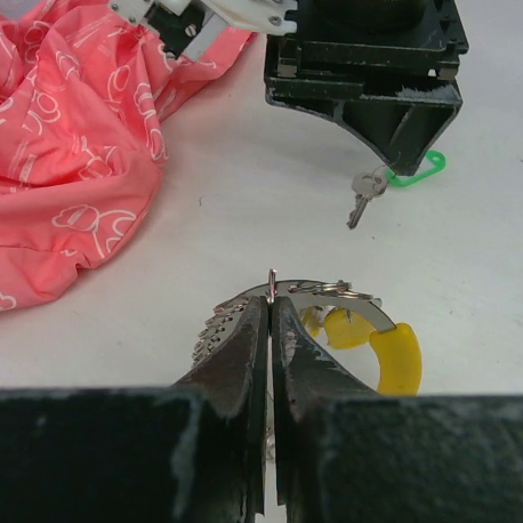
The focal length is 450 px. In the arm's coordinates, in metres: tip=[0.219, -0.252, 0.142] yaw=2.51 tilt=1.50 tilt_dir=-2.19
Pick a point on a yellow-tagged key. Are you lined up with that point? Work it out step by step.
Yellow-tagged key: pixel (396, 346)
Going straight down, the gripper lands at: (312, 410)
Offset right in the image: about 0.042 m
Offset up in the image: about -0.004 m
Image right, in the arm's axes = (cos(yaw), sin(yaw)) = (cos(2.51), sin(2.51)) = (-0.807, 0.590)
Image up, in the arm's axes = (-sin(yaw), cos(yaw)) = (-0.590, -0.807)
Move = offset right * image right + offset up * image up = 0.042 * (-0.807, 0.590) + (-0.004) * (-0.590, -0.807) = (-0.032, 0.028) m
New position = tip + move = (0.219, -0.252) + (-0.032, 0.028) = (0.187, -0.224) m
Distance to move = sqrt((-0.032)^2 + 0.028^2) = 0.043 m
Lined up (within 0.02 m)? 0.043 >= 0.02, so no
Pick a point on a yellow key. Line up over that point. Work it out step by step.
Yellow key: pixel (347, 331)
Going straight down, the gripper lands at: (312, 410)
Offset right in the image: about 0.025 m
Offset up in the image: about 0.002 m
Image right, in the arm's axes = (cos(yaw), sin(yaw)) = (cos(2.51), sin(2.51)) = (-0.807, 0.590)
Image up, in the arm's axes = (-sin(yaw), cos(yaw)) = (-0.590, -0.807)
Move = offset right * image right + offset up * image up = 0.025 * (-0.807, 0.590) + 0.002 * (-0.590, -0.807) = (-0.021, 0.013) m
New position = tip + move = (0.219, -0.252) + (-0.021, 0.013) = (0.198, -0.239) m
Distance to move = sqrt((-0.021)^2 + 0.013^2) = 0.025 m
Lined up already (within 0.02 m)? 0.025 >= 0.02, so no
